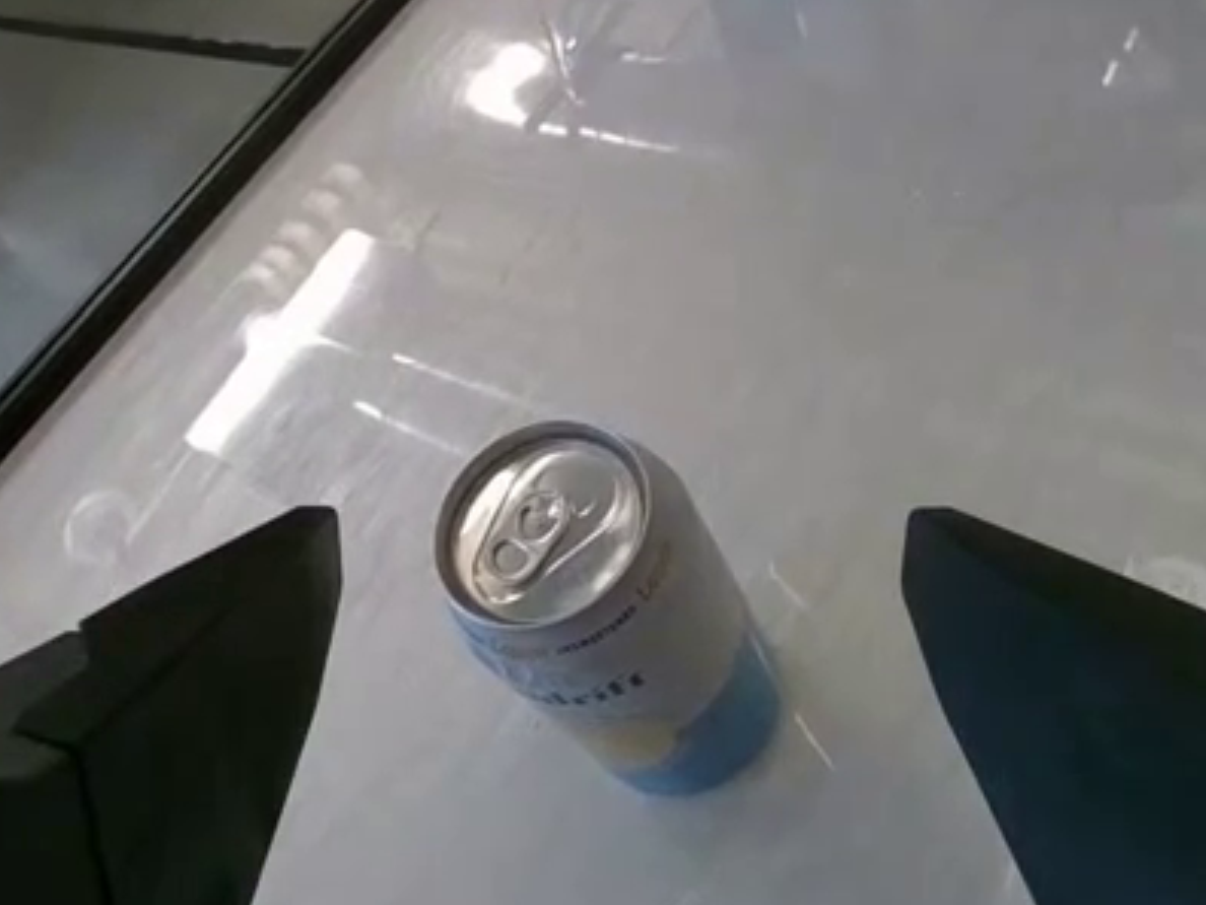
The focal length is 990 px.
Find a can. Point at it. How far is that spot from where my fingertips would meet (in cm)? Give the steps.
Where the fingertips would meet: at (638, 555), depth ≈ 11.0 cm
Can: at (589, 583), depth ≈ 21.5 cm
Forward = object depth - fingertip depth = 21.5 - 11.0 = 10.5 cm
Right of the fingertips ≈ -0.1 cm
Down from the fingertips ≈ 2.5 cm
Straight-line distance = sqrt(forward^2 + right^2 + down^2) = sqrt(10.5^2 + (-0.1)^2 + 2.5^2) = 10.8 cm
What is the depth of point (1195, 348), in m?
0.319
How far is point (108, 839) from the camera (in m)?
0.062
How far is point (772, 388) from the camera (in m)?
0.375
